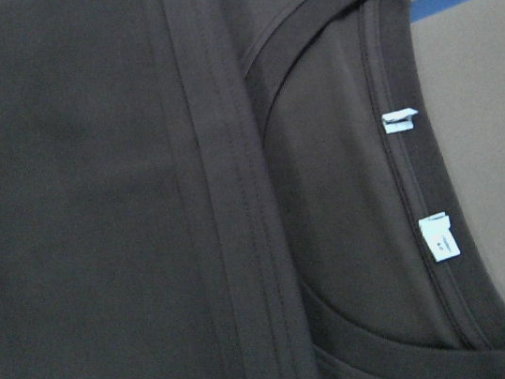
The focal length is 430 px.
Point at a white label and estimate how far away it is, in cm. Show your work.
Position in the image: (436, 225)
Endpoints: (432, 216), (446, 258)
Span in the image = sqrt((446 - 432)^2 + (258 - 216)^2) = 44 px
Real span ≈ 1.9 cm
Distance = focal length * real span / span in the image = 430 * 1.9 / 44 = 18.6 cm
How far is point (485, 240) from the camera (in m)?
0.19
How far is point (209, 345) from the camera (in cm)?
19.0
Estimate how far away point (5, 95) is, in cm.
21.0
